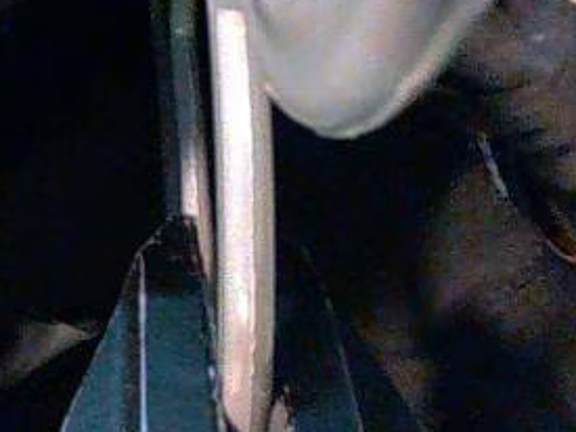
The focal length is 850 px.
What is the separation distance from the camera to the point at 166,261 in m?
0.084

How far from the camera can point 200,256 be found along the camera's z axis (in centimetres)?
8.5

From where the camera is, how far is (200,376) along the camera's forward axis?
0.077m

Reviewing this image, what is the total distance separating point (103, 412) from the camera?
0.074 meters

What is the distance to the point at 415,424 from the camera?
0.250 feet

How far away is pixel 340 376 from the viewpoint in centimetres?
7.8
